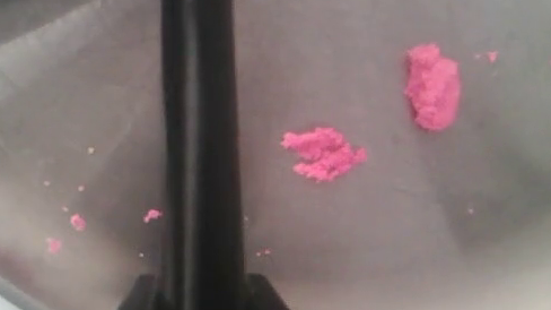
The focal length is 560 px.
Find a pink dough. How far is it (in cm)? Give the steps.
Position in the image: (435, 83)
Endpoints: (433, 44), (433, 130)
Span in pixels = 130 − 44 = 86 px
Real span ≈ 2.1 cm
Distance from the camera = focal length × real span / span in pixels = 560 × 2.1 / 86 = 13.7 cm
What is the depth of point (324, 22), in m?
0.141
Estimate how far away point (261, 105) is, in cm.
14.2
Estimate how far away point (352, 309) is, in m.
0.140
